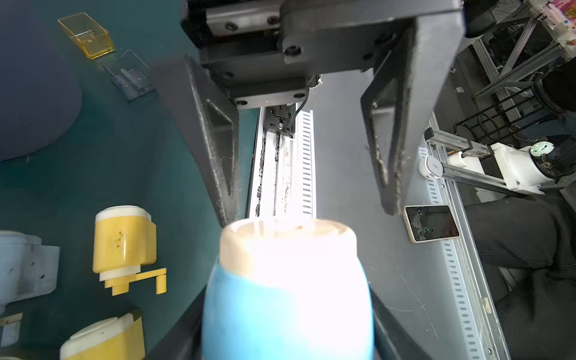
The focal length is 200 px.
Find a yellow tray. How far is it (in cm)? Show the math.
Position in the image: (85, 36)
Edge pixels: (75, 45), (98, 24)
Span in the image = √((98 − 75)² + (45 − 24)²) = 31 px
Actual span ≈ 5.3 cm
Distance from the camera = focal length × actual span ÷ span in the image = 200 × 5.3 ÷ 31 = 34.2 cm
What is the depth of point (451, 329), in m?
0.40
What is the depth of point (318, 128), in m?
0.48
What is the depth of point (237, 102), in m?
0.12
